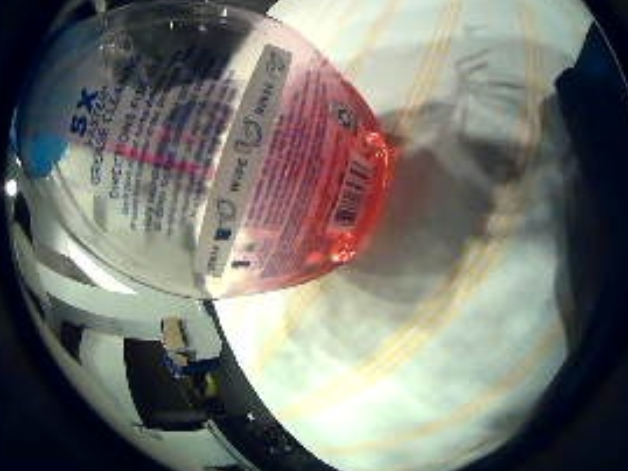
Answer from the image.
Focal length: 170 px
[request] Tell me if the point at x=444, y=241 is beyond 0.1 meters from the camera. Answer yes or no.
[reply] No.
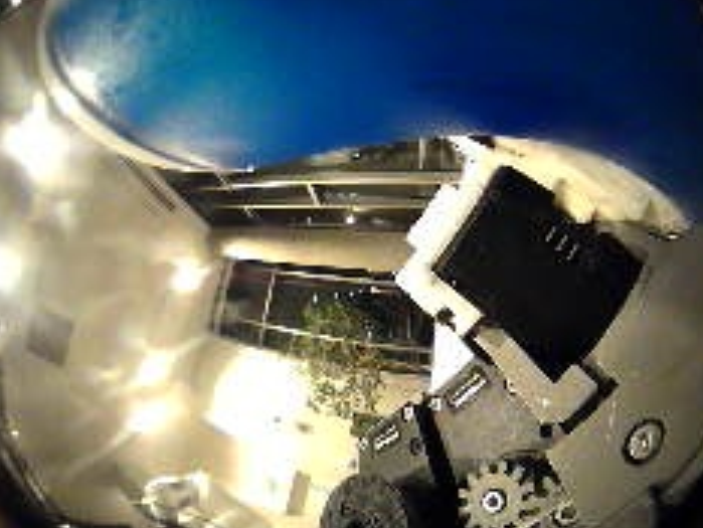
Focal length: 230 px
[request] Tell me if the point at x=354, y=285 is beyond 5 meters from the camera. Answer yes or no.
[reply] No.
